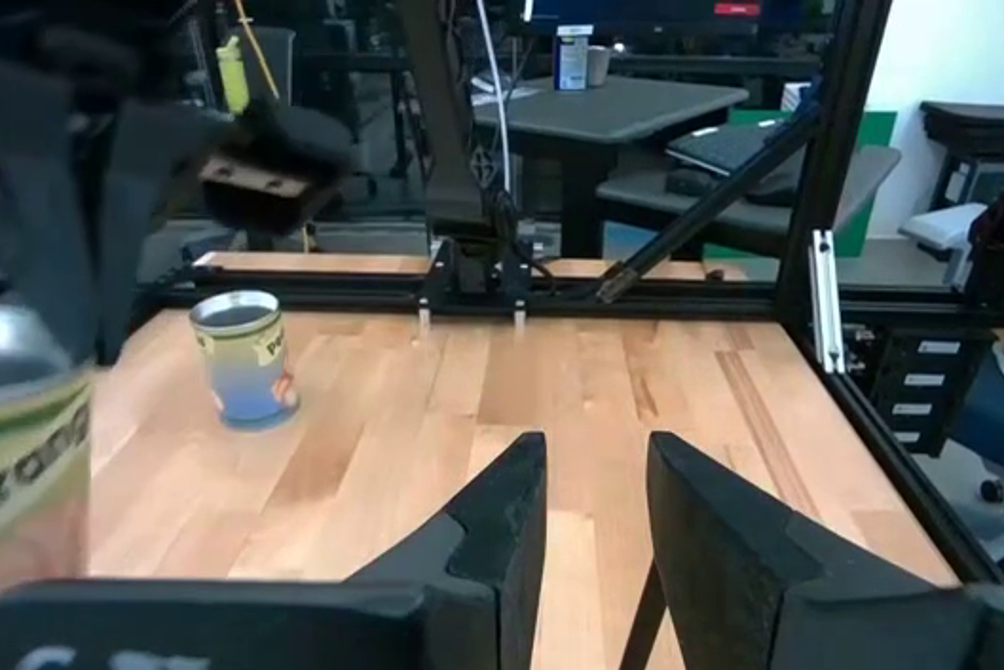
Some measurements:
**What's your best estimate of how long the cylindrical tin at (238, 316) is, in cm? Format: JSON**
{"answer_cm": 11.5}

**Which of the two, the can at (2, 558) or the cylindrical tin at (238, 316), is further from the camera? Format: JSON**
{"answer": "cylindrical tin"}

